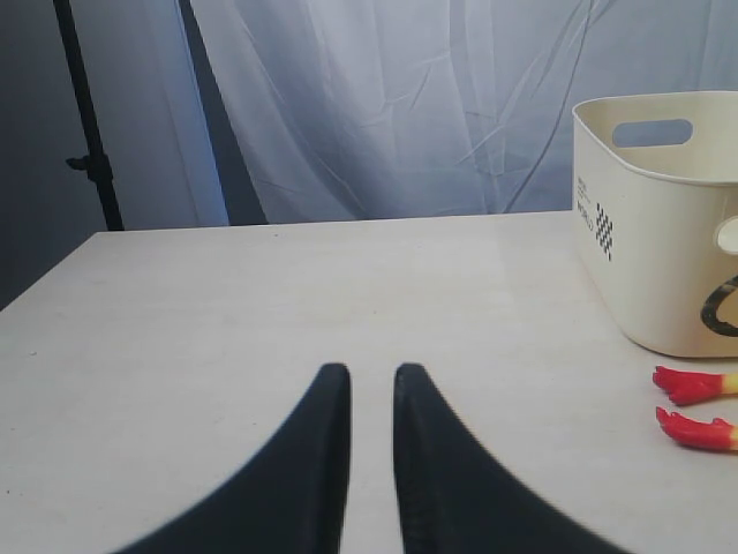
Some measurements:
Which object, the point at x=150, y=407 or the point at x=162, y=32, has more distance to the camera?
The point at x=162, y=32
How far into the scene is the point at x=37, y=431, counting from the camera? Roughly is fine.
~412 millimeters
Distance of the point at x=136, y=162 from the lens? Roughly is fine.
~996 millimeters
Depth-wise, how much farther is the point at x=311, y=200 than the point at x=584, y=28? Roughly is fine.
~246 millimeters
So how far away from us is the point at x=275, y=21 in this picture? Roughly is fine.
~784 millimeters
